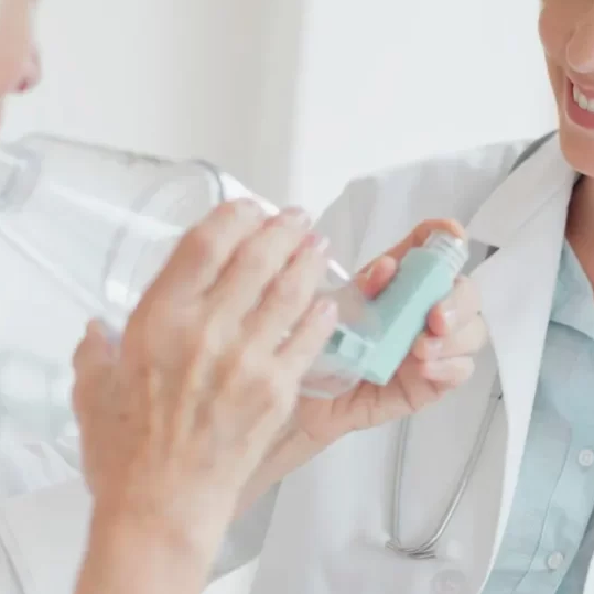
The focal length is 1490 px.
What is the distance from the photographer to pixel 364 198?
1655mm

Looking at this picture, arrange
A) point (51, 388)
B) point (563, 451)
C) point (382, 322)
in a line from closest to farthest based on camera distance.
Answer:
point (382, 322), point (563, 451), point (51, 388)

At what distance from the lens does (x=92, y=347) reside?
1004 millimetres

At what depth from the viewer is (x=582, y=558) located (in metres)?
1.45

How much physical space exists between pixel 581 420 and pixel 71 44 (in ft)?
4.42

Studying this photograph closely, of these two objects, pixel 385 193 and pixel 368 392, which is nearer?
pixel 368 392

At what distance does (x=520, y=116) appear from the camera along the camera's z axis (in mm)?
2562

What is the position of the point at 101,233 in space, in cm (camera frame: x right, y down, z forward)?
(-15, -5, 113)

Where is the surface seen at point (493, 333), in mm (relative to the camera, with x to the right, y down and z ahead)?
(196, 36, 1492)

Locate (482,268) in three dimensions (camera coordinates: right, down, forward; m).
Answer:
(0.19, -0.03, 1.54)

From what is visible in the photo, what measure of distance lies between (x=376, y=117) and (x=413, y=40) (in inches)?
5.7

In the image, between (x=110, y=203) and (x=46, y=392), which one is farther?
(x=46, y=392)

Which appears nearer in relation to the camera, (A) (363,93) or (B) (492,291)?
(B) (492,291)

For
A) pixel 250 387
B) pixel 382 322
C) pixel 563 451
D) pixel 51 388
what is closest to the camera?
pixel 250 387

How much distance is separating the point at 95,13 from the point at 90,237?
1.48 m

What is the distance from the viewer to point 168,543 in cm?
85

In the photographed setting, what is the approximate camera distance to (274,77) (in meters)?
2.59

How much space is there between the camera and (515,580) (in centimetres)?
146

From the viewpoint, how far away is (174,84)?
2594 millimetres

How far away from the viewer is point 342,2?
2.50 meters

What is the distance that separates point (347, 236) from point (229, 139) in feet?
3.35

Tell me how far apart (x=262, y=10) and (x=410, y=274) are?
1.55 meters

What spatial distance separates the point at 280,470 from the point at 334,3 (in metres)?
1.39
